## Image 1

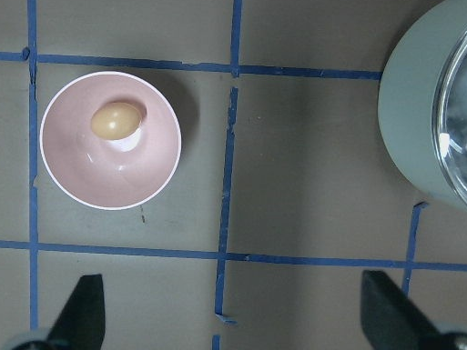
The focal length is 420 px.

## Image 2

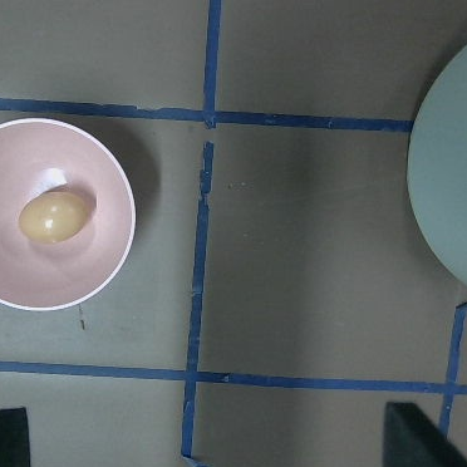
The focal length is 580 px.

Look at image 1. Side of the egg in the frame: left.
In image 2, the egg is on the left.
